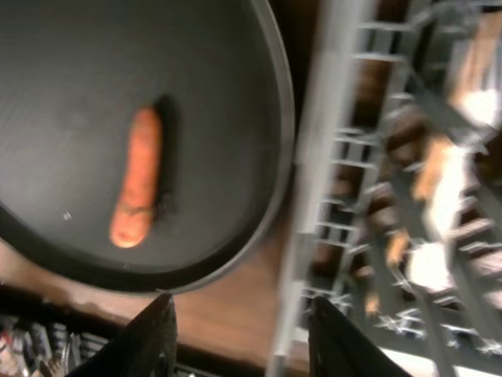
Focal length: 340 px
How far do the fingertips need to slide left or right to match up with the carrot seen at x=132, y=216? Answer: Left by 8.9 cm
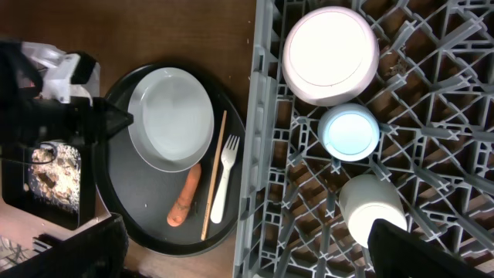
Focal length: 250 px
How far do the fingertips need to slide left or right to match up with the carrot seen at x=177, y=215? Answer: Left by 12.2 cm
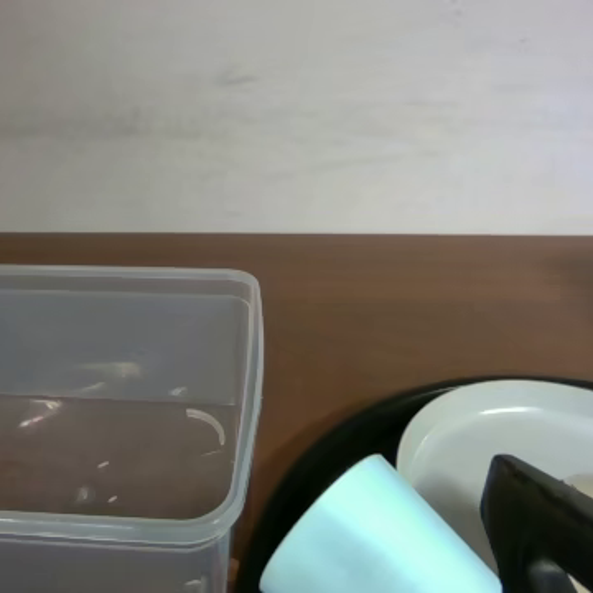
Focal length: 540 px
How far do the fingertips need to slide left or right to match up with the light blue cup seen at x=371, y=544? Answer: Right by 5.3 cm
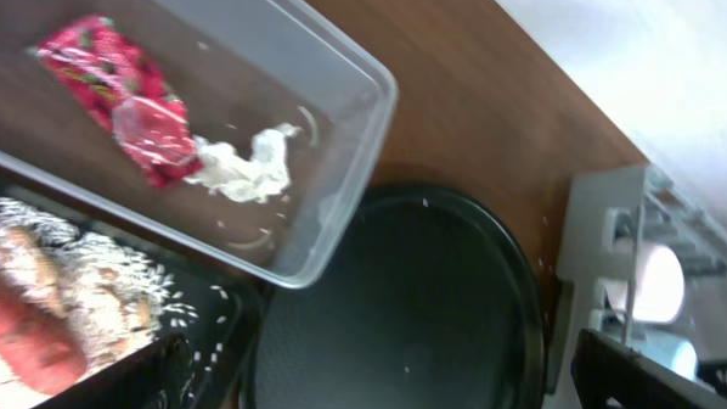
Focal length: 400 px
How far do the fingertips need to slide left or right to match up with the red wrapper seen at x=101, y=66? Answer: Left by 20.8 cm
